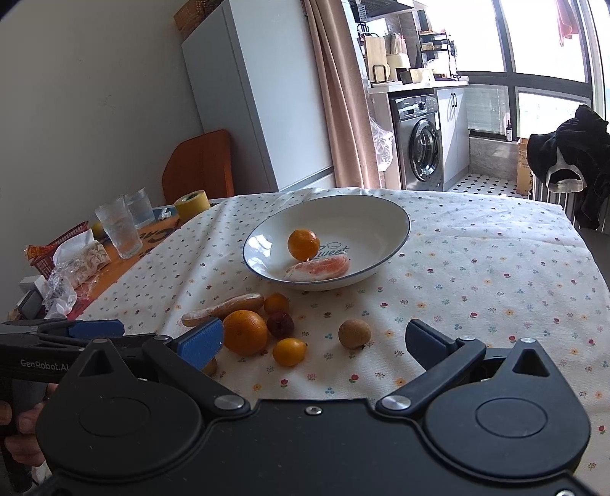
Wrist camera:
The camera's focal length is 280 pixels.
Q1. Compute the depth of the surface at <103, 366> in camera coordinates. I need it in inches. Answer in JSON.
A1. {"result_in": 2.7}

Q2. Range to the surface at <238, 179>, in inches? Answer in JSON.
A2. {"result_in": 49.0}

Q3. Need depth of the surface at <422, 382> from the camera. I need it in inches. Answer in JSON.
A3. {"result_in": 2.5}

Q4. Tell me whether the surface at <293, 54> is closer to the camera than the surface at <232, 337>. Answer in JSON.
A4. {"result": false}

Q5. Based on this photo, what's the distance between the surface at <293, 54> and the surface at <103, 366>, in inches? Answer in JSON.
A5. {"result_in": 49.2}

Q6. How far away does the surface at <427, 66> sit from the point where this was shot, in inches? Answer in JSON.
A6. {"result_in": 83.5}

Q7. Check whether the distance from the camera to the surface at <312, 253> is below 8 inches. Answer in JSON.
A7. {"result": false}

